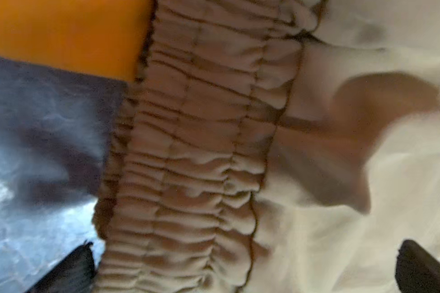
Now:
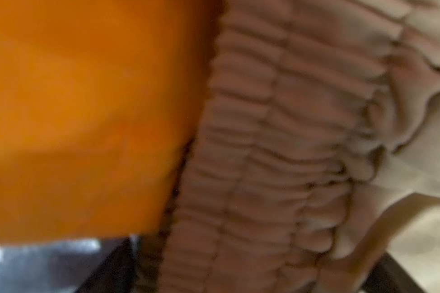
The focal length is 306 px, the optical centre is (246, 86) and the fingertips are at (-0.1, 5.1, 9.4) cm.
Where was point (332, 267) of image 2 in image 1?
[288, 125]
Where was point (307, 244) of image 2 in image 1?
[265, 98]
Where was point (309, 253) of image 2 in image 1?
[268, 109]
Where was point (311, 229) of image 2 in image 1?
[267, 83]
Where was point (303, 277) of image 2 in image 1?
[262, 131]
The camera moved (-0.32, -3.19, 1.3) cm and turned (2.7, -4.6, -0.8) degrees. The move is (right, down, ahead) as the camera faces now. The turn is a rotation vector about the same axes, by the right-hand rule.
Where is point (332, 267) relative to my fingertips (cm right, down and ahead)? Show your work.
Match in image 1: (288, 125)
Lens distortion: small
Corrected for the turn = (288, 125) rotated by (-2.7, 4.6, 0.8) degrees = (313, 141)
Disparity in y = 141 − 267 = -126 px
Pixels from centre = 141 − 86 = 55 px
Depth = (focal length × move down − pixels from centre × move ahead) ÷ disparity = (306 × (-3.19) − 55 × 1.3) ÷ (-126) = (-976.14 − 71.5) ÷ (-126) = -1047.64 ÷ (-126) = 8.3 cm
Right of the camera ≈ 2.4 cm
Down from the camera ≈ 4.6 cm
From the fingertips = (right, down, depth) − fingertips = (2.4, 4.6, 8.3) − (-0.1, 5.1, 9.4) = (2.5, -0.5, -1.1) cm
If I closed now, would that point be between the fingertips? maybe
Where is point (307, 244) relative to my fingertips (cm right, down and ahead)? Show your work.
Match in image 1: (265, 98)
Lens distortion: small
Corrected for the turn = (265, 98) rotated by (-2.7, 4.6, 0.8) degrees = (290, 113)
Disparity in y = 113 − 244 = -131 px
Pixels from centre = 113 − 86 = 27 px
Depth = (focal length × move down − pixels from centre × move ahead) ÷ disparity = (306 × (-3.19) − 27 × 1.3) ÷ (-131) = (-976.14 − 35.1) ÷ (-131) = -1011.24 ÷ (-131) = 7.7 cm
Right of the camera ≈ 1.6 cm
Down from the camera ≈ 3.8 cm
From the fingertips = (right, down, depth) − fingertips = (1.6, 3.8, 7.7) − (-0.1, 5.1, 9.4) = (1.7, -1.3, -1.7) cm
If I closed now, would that point be between the fingertips? no
